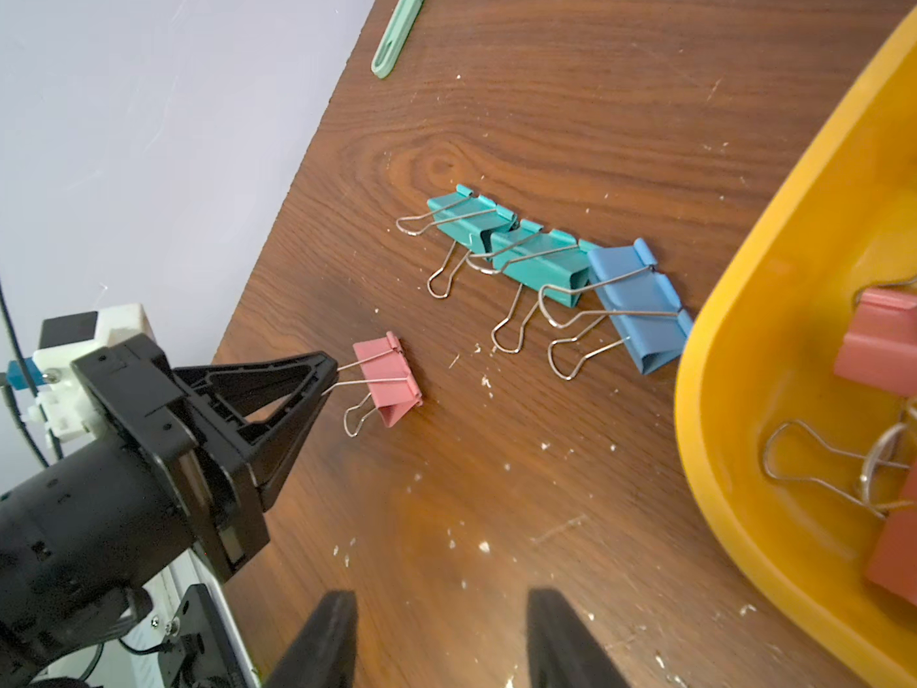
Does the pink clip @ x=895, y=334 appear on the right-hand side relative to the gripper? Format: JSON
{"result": true}
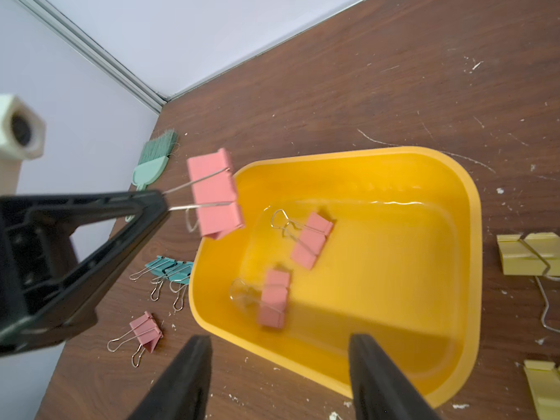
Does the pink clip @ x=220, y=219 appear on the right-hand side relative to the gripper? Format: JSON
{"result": false}
